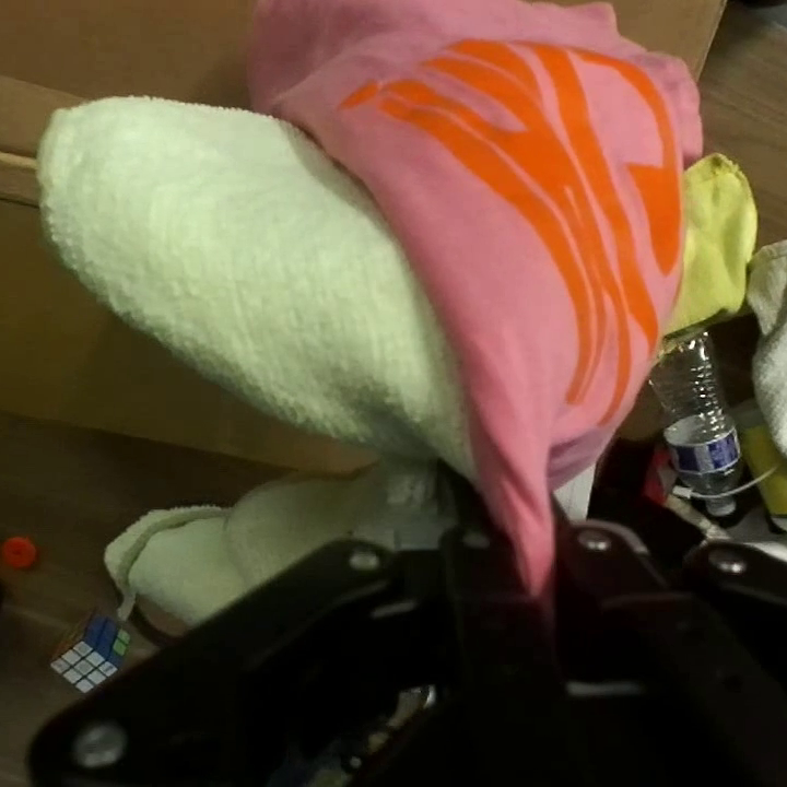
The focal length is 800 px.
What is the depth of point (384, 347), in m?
0.134
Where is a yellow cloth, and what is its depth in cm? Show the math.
Location: (717, 198)
Edges: (707, 321), (725, 156)
Apparent span = sqrt((725 - 707)^2 + (321 - 156)^2) = 166 px
True span: about 15.2 cm
Depth = focal length * true span / apparent span = 800 * 15.2 / 166 = 73.3 cm
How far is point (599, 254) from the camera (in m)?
0.150
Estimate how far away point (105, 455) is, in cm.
86.8
